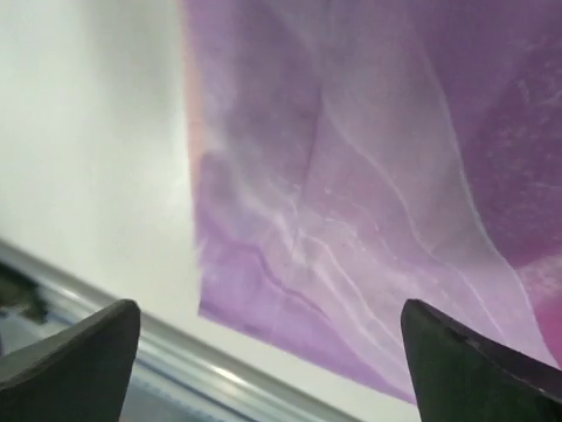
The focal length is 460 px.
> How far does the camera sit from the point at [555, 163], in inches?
The camera is 4.5in from the point at [555, 163].
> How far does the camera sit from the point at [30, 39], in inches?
The camera is 6.4in from the point at [30, 39].
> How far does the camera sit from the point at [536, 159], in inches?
The camera is 4.6in from the point at [536, 159].
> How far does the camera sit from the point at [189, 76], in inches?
The camera is 5.7in from the point at [189, 76].
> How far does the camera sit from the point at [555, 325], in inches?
The camera is 6.0in from the point at [555, 325].
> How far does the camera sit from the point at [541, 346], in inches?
The camera is 6.4in from the point at [541, 346].
